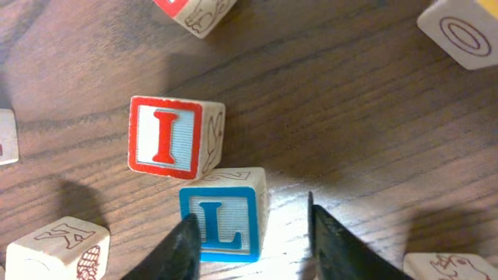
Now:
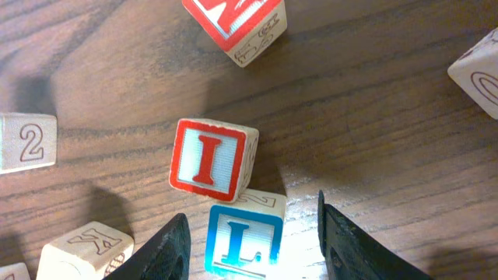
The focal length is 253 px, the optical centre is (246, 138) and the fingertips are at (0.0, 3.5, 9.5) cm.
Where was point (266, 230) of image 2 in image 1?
[240, 203]
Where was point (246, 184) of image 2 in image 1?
[215, 161]
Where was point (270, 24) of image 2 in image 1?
out of view
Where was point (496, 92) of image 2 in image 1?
[466, 39]
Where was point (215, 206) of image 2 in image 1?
[184, 188]
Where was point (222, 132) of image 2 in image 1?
[178, 106]
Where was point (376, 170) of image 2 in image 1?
[350, 136]
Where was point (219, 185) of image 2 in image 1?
[181, 163]
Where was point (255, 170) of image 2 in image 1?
[226, 146]
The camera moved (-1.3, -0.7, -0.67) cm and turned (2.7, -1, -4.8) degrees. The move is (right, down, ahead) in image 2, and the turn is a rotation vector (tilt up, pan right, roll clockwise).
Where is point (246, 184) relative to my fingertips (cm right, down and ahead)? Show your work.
Match in image 1: (215, 161)
Lens distortion: small
With the camera's turn undone = (215, 161) rotated by (-2.7, 1, 4.8) degrees = (217, 171)
Shift in x = 217 - 246 = -29 px
Pixels from centre = 217 - 246 = -29 px
Depth = (focal length * move right - pixels from centre * move ahead) / shift = (253 * (-1.3) - (-29) * (-0.67)) / (-29) = (-328.9 - 19.43) / (-29) = -348.33 / (-29) = 12.0 cm
Right of the camera = (x - centre x) * depth / focal length = (246 - 246) * 12.0 / 253 = 0.0 cm
Down from the camera = (y - centre y) * depth / focal length = (184 - 138) * 12.0 / 253 = 2.2 cm
From the fingertips = (right, down, depth) - fingertips = (0.0, 2.2, 12.0) - (0.0, 3.5, 9.5) = (0.0, -1.3, 2.5) cm
Between the fingers? no
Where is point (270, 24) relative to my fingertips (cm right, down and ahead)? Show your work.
Match in image 1: out of view, so can't triangulate
Estimated depth ≈ 10.3 cm
Right of the camera = (x - centre x) * depth / focal length = (270 - 246) * 10.3 / 253 = 1.0 cm
Down from the camera = (y - centre y) * depth / focal length = (24 - 138) * 10.3 / 253 = -4.6 cm
From the fingertips = (right, down, depth) - fingertips = (1.0, -4.6, 10.3) - (0.0, 3.5, 9.5) = (1.0, -8.1, 0.8) cm
Between the fingers? no
